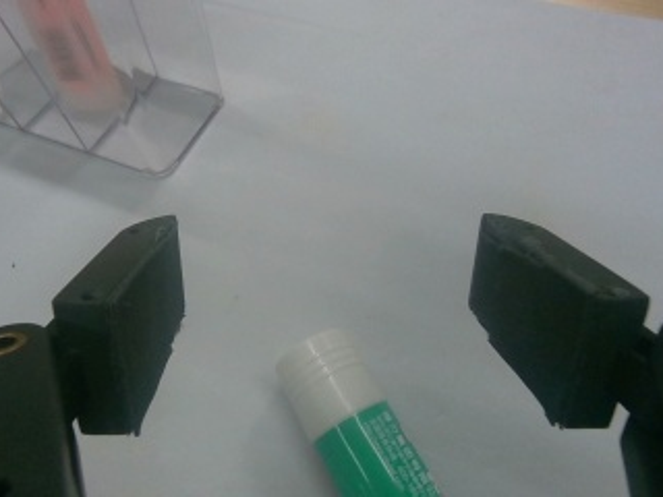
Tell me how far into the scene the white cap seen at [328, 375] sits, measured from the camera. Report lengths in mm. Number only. 132
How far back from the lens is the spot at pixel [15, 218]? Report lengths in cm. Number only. 18.7
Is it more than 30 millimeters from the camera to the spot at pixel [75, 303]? Yes.
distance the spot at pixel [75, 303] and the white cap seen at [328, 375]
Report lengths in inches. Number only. 3.3
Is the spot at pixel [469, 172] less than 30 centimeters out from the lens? Yes.
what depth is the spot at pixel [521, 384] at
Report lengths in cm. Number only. 15.8
